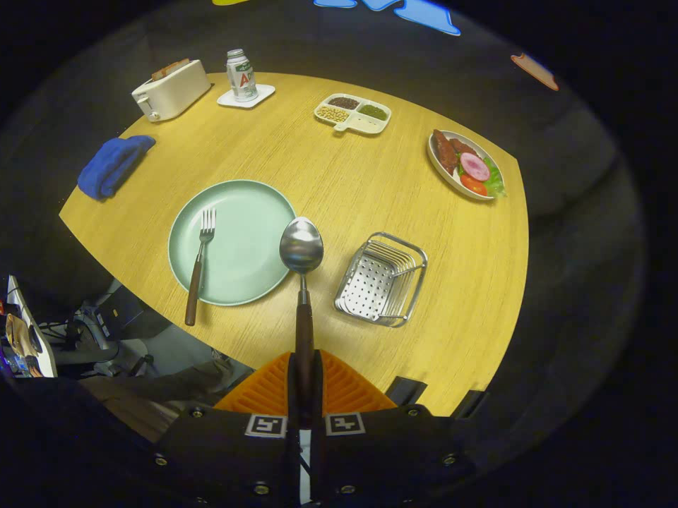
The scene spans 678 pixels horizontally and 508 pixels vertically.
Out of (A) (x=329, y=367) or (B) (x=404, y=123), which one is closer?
(A) (x=329, y=367)

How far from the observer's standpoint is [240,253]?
12.55 inches

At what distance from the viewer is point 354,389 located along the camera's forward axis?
0.092m

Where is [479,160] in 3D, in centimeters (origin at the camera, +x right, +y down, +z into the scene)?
(34.5, -25.3, 43.2)

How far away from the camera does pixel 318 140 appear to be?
1.340 ft

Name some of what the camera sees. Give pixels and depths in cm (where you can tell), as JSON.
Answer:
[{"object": "pale green plate", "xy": [253, 212], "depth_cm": 33.9}, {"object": "wooden table", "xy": [337, 183], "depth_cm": 38.2}, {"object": "blue cloth", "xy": [114, 165]}, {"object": "toaster", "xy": [171, 89]}, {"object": "divided snack dish", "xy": [353, 113], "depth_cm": 42.9}, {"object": "spoon", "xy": [301, 245]}]

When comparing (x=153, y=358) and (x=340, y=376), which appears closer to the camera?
(x=340, y=376)

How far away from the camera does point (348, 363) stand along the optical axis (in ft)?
0.995

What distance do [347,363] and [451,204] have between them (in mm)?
369

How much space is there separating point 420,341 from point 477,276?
0.556 feet

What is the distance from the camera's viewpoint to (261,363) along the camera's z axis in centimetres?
28.5

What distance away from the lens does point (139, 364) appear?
861 millimetres

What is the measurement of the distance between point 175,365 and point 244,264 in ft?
4.171

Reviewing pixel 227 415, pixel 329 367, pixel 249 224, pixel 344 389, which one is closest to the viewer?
pixel 227 415

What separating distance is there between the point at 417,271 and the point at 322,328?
174mm

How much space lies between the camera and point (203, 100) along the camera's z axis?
429mm

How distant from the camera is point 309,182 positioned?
14.78 inches

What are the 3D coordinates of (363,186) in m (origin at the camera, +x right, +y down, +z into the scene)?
(0.045, -0.134, 0.387)
